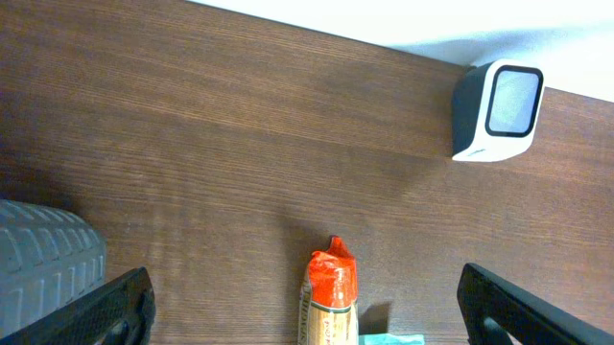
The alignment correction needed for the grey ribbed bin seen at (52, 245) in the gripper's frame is 19 cm left and 8 cm down.
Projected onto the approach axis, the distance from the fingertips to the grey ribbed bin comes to 11 cm.
